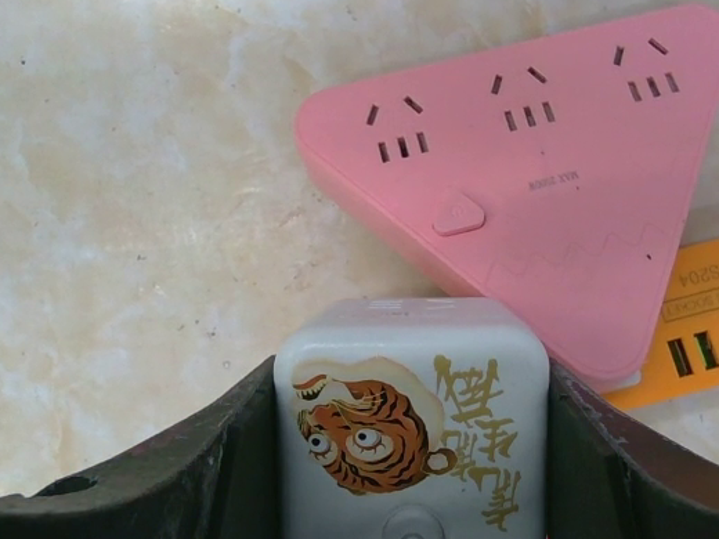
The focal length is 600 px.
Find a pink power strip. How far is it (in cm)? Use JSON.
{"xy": [509, 155], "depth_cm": 18.8}
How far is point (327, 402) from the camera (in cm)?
11.8
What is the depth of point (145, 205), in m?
0.23
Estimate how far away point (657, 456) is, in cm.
8.9
